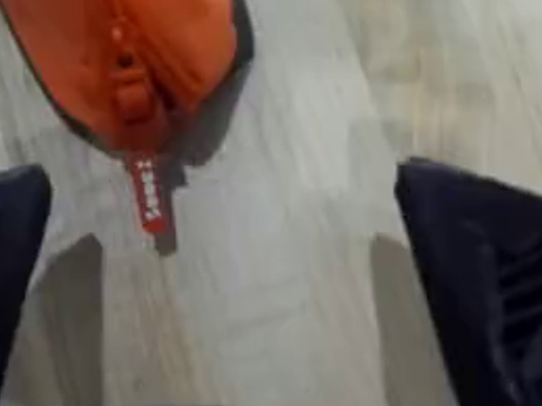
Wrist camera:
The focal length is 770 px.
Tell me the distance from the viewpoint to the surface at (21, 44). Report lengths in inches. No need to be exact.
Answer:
10
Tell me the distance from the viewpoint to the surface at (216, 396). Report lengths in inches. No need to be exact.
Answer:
10
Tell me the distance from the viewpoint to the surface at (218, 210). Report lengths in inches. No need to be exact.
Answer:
11
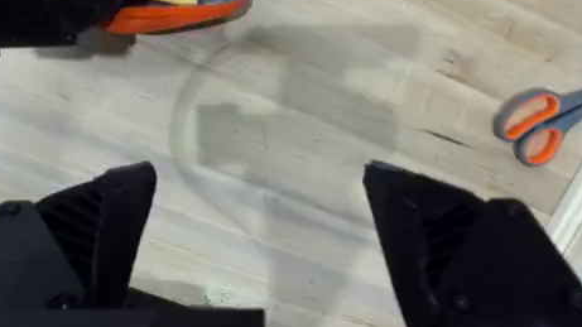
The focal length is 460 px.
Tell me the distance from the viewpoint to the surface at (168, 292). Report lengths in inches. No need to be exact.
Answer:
20
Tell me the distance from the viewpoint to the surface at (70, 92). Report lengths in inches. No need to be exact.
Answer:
17
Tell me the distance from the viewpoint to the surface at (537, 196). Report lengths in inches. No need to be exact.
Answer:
21
